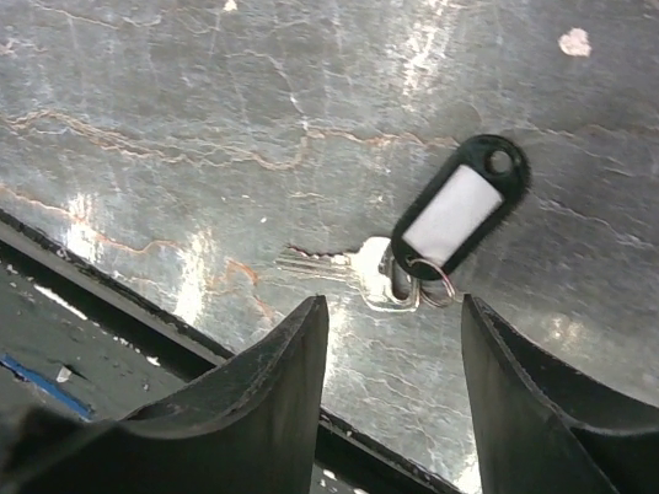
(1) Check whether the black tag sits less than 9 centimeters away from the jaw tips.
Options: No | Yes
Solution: Yes
